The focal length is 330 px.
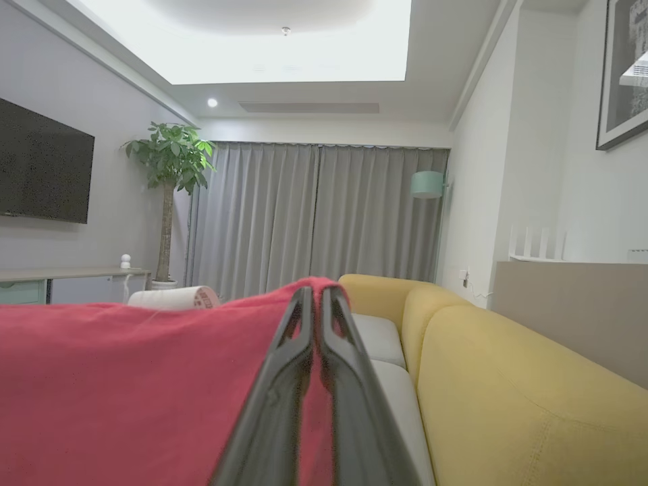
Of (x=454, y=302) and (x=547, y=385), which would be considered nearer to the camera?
(x=547, y=385)

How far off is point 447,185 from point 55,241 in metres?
3.468

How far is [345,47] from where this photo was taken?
2571 millimetres

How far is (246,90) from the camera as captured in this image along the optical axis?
3.380 meters

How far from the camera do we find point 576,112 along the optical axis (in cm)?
154.0

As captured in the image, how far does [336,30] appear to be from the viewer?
241.3cm

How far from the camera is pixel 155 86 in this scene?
3374mm

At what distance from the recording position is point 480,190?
2057 millimetres

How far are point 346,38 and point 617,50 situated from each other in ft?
5.655

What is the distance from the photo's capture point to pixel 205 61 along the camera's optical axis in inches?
116.28

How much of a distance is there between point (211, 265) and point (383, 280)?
2233 mm

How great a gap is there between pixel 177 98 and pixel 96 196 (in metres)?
1.536

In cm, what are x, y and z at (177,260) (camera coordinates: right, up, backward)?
(-172.5, -21.1, -384.0)

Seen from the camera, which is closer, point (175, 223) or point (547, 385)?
point (547, 385)

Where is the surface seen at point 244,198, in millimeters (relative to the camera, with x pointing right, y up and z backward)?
(-954, 534, -4012)

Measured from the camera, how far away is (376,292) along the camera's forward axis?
2.740 m

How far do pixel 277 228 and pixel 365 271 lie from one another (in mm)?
1143

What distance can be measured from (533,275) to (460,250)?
128.4 centimetres

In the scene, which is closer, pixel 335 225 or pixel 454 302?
pixel 454 302

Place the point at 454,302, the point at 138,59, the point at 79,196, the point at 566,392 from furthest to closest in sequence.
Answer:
1. the point at 138,59
2. the point at 79,196
3. the point at 454,302
4. the point at 566,392

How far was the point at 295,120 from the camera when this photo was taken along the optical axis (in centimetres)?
383.2

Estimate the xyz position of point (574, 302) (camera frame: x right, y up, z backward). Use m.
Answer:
(0.694, -0.165, -0.915)

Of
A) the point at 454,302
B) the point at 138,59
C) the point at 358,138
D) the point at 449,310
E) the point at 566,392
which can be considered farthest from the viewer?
the point at 358,138
